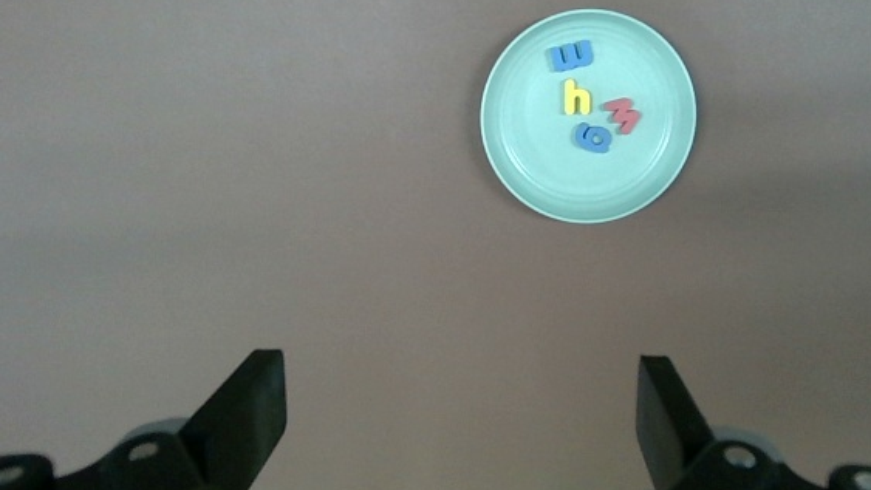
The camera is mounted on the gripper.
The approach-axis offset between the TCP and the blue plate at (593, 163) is 42.4 cm.
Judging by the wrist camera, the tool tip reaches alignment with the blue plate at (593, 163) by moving up.
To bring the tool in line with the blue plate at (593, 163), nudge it right.
